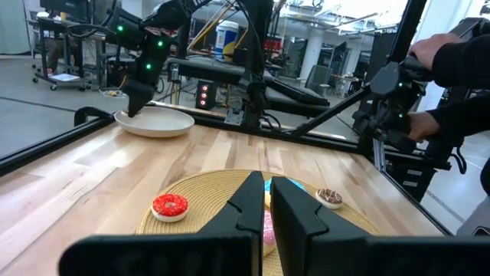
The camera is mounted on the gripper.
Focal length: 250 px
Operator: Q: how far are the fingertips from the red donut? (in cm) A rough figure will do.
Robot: roughly 26 cm
